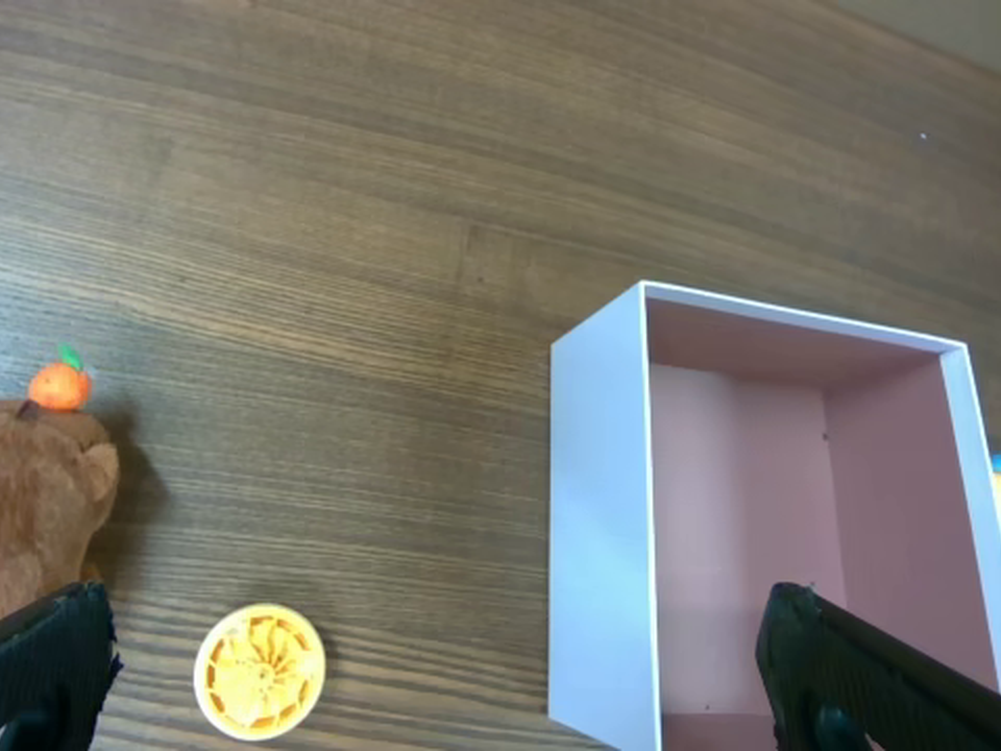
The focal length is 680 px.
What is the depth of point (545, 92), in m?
0.43
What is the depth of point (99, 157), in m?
0.34
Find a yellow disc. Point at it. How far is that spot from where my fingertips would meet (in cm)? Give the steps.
Where the fingertips would meet: pixel (433, 616), depth ≈ 9.5 cm
Yellow disc: pixel (259, 670), depth ≈ 27.0 cm
Ahead = object depth - fingertip depth = 27.0 - 9.5 = 17.5 cm
Right of the fingertips ≈ -7.2 cm
Down from the fingertips ≈ 8.4 cm
Straight-line distance = √(ahead² + right² + down²) = √(17.5² + (-7.2)² + 8.4²) = 20.7 cm
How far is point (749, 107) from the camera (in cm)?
47.7
